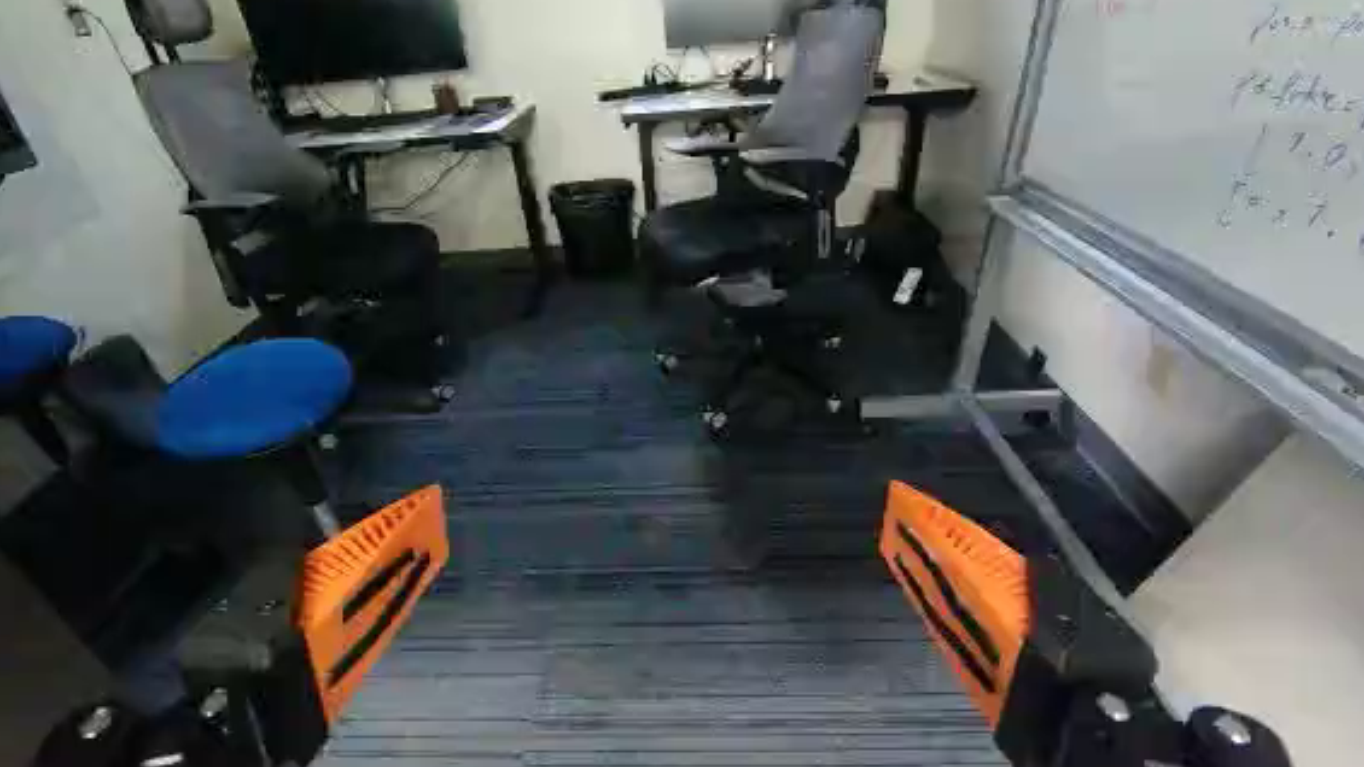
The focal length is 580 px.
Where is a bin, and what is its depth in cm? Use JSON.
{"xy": [592, 223], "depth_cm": 252.5}
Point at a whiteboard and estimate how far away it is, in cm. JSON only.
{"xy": [1263, 59], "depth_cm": 68.3}
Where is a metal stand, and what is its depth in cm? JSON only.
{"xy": [1034, 92], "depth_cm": 114.9}
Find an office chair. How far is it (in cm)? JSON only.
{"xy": [249, 129], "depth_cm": 167.4}
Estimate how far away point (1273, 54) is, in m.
0.669
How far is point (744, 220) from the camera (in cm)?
161.9
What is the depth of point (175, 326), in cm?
205.4
